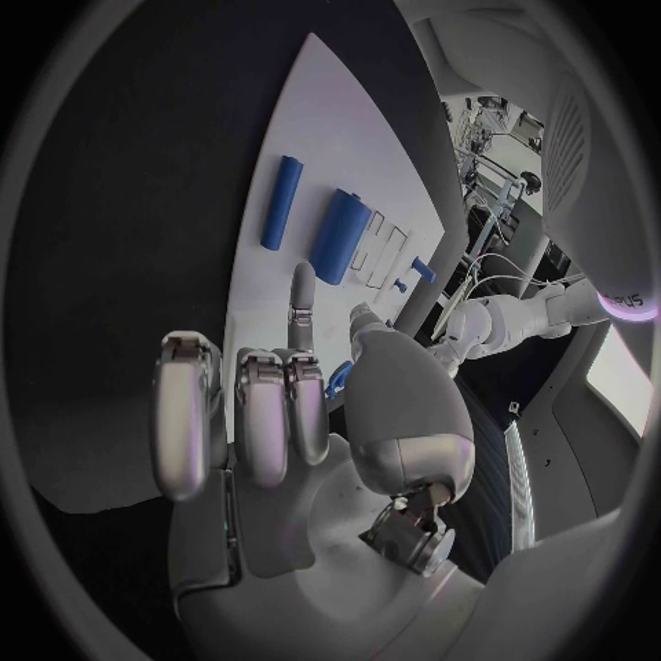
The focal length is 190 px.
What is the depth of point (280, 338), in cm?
19.1
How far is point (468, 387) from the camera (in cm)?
232.3
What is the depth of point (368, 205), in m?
0.173
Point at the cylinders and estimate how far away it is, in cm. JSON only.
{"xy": [338, 234], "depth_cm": 14.0}
